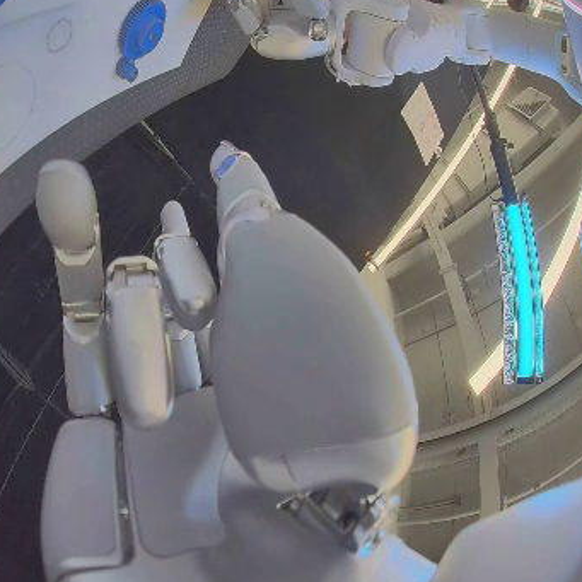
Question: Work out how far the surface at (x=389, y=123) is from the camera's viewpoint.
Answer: Approx. 98 cm.

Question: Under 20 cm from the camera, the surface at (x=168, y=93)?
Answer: Nope.

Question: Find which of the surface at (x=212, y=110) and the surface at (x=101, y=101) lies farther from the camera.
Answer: The surface at (x=212, y=110).

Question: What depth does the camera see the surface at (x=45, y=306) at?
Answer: Approx. 40 cm.

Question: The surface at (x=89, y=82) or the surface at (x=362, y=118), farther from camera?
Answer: The surface at (x=362, y=118).

